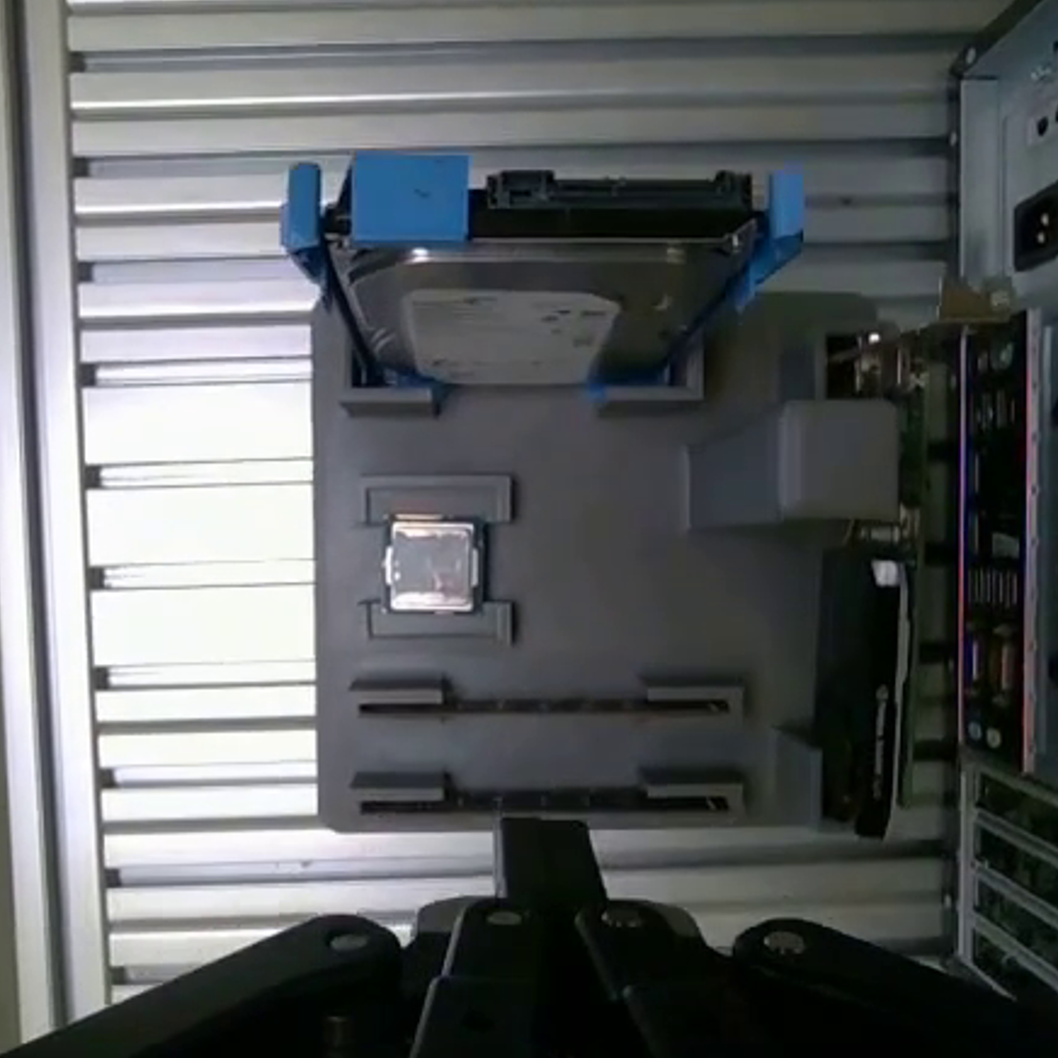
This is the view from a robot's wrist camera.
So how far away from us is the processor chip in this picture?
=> 35.6 cm
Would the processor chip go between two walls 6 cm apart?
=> yes
